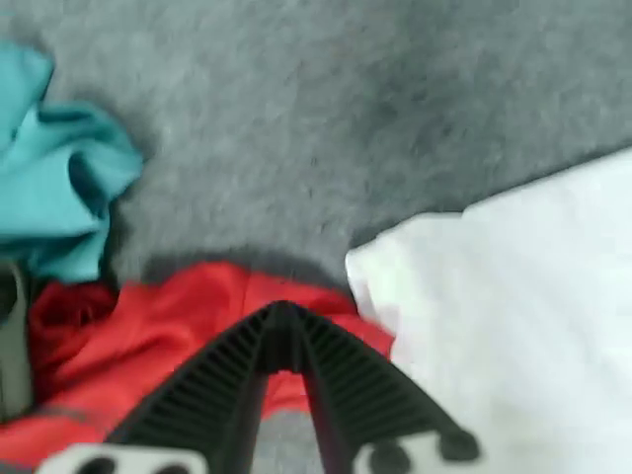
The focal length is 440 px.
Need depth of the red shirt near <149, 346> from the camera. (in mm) Seen from the camera, the red shirt near <149, 346> lies at a depth of 205 millimeters.
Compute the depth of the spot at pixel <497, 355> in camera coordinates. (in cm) The range from the camera to the spot at pixel <497, 355> is 23.3 centimeters.
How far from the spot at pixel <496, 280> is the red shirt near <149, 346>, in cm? Taking depth into account, the red shirt near <149, 346> and the spot at pixel <496, 280> are 17.4 centimeters apart.
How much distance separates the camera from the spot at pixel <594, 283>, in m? The distance between the lens and the spot at pixel <594, 283> is 0.226 meters.
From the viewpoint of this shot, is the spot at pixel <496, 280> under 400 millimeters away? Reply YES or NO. YES
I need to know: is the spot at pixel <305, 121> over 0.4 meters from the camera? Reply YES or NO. NO
